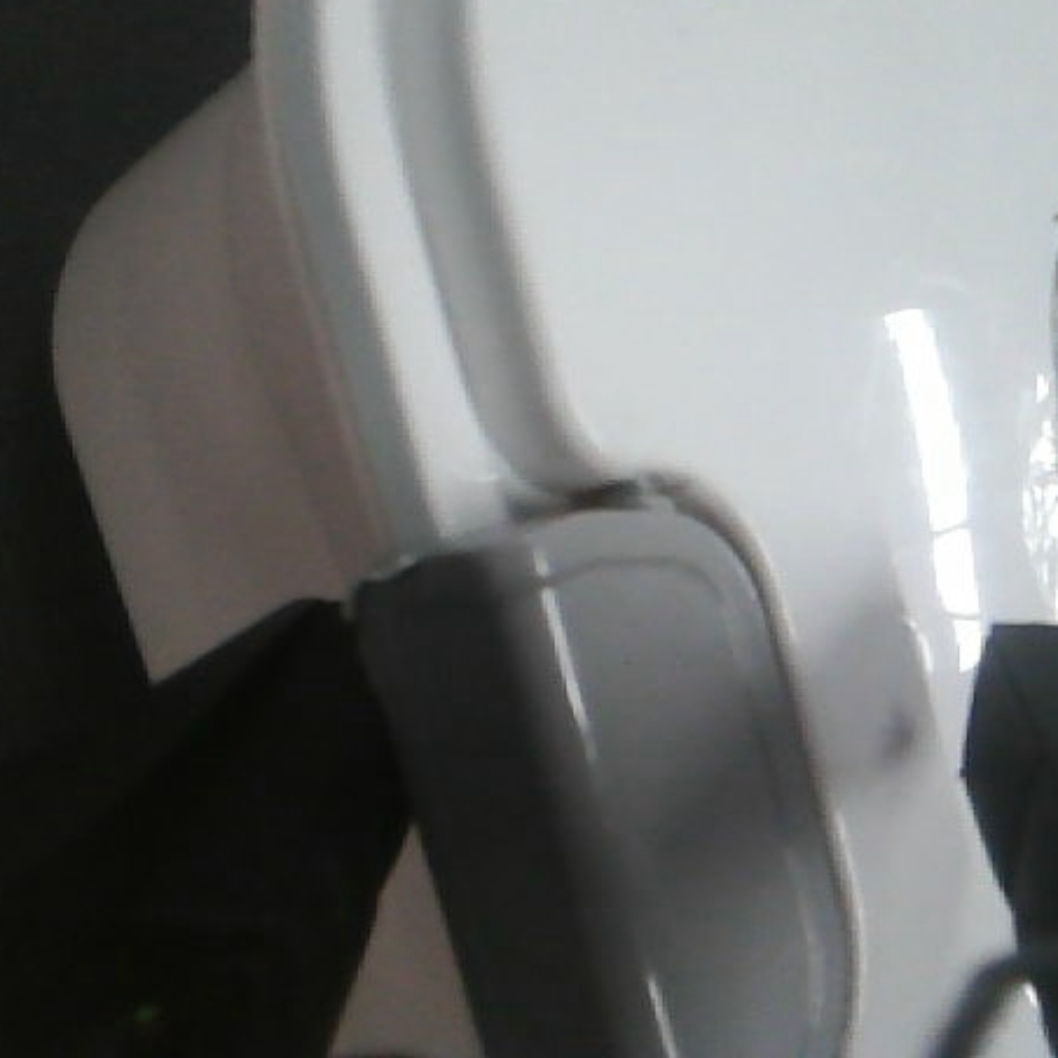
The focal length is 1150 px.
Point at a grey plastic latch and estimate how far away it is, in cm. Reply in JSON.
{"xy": [581, 682], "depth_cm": 9.2}
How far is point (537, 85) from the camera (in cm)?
10.0
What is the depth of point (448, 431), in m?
0.096
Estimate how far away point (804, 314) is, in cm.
12.4
